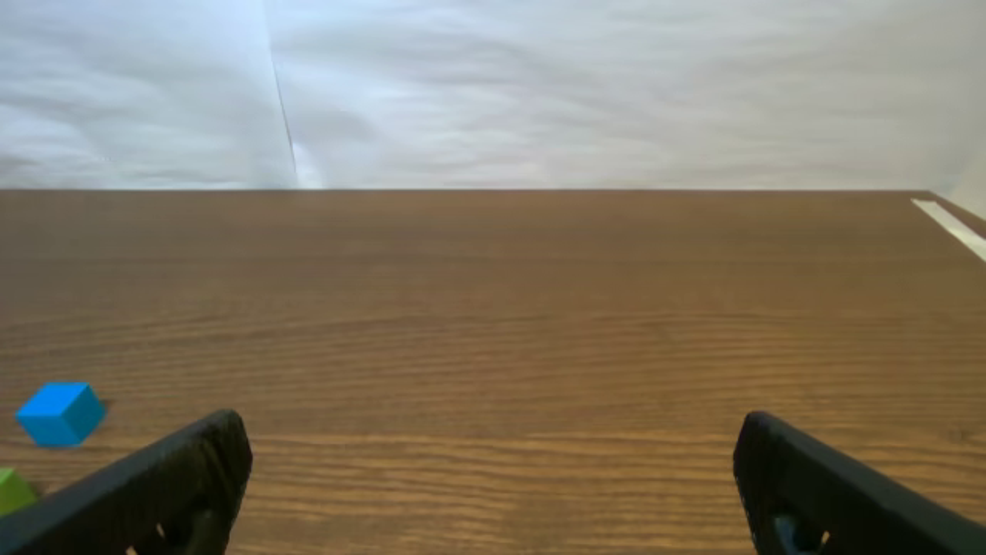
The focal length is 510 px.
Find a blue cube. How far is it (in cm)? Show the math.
Pixel: (60, 415)
Edge pixels: (38, 390), (85, 436)
Apparent size = sqrt((85 - 38)^2 + (436 - 390)^2) = 66 px
True size: about 4.0 cm
Distance from the camera = focal length * true size / apparent size = 510 * 4.0 / 66 = 30.9 cm
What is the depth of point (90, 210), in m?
0.586
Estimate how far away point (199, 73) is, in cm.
55.8
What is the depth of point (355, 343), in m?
0.388
